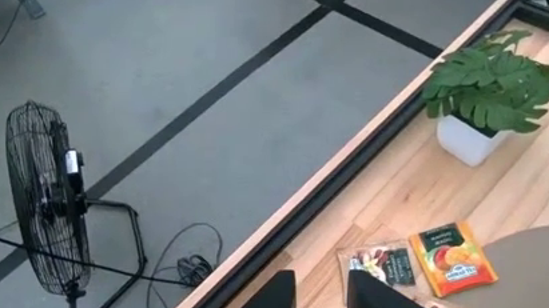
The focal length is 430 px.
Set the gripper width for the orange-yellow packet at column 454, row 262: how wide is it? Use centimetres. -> I'd estimate 6.7 cm.
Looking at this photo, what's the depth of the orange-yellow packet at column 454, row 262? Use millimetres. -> Close to 454 mm.
